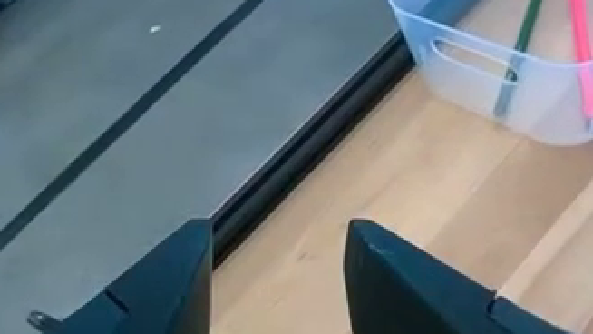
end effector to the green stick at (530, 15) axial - 13.3 inches
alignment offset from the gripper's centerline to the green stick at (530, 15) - right by 8.2 inches, up by 0.1 inches
